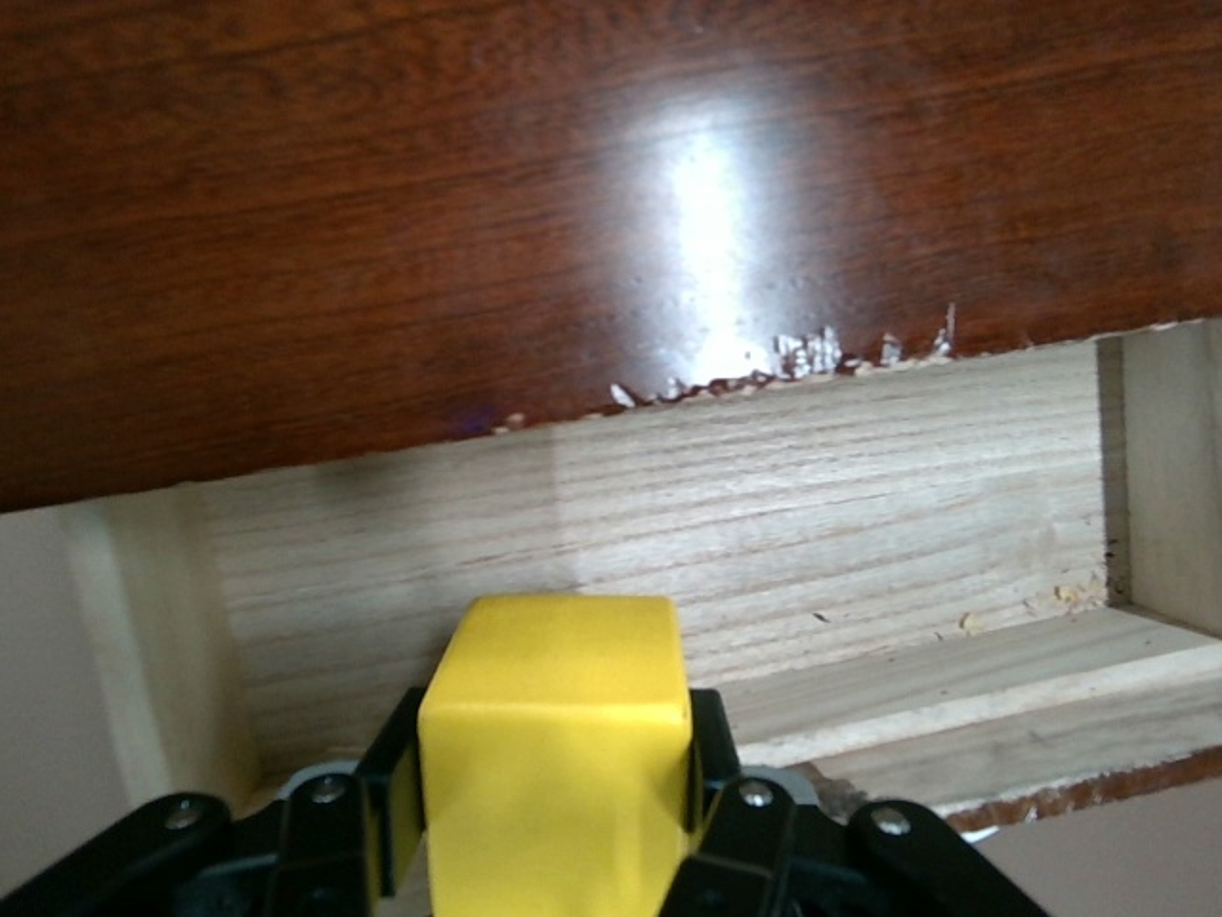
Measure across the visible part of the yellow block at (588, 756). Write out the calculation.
Real span ~ 4.6 cm
Edge pixels: (422, 756), (686, 756)
Span in pixels = 686 - 422 = 264 px
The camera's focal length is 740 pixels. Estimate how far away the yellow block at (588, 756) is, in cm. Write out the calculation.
Distance = focal length * real span / span in pixels = 740 * 4.6 / 264 = 12.9 cm
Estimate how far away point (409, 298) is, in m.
0.139
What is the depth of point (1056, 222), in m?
0.154
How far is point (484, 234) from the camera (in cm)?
14.0
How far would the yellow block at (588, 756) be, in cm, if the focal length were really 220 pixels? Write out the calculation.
Distance = focal length * real span / span in pixels = 220 * 4.6 / 264 = 3.8 cm
